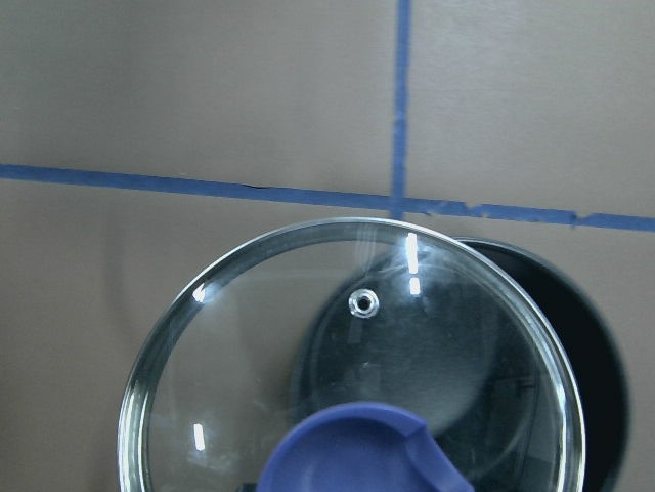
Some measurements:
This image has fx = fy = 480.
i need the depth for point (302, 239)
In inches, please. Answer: 9.7 in
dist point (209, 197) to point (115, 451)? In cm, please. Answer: 17.8 cm
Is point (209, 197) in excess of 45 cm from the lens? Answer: no
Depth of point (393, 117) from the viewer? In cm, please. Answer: 33.3 cm
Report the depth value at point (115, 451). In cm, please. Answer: 31.1 cm
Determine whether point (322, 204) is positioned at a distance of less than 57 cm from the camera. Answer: yes
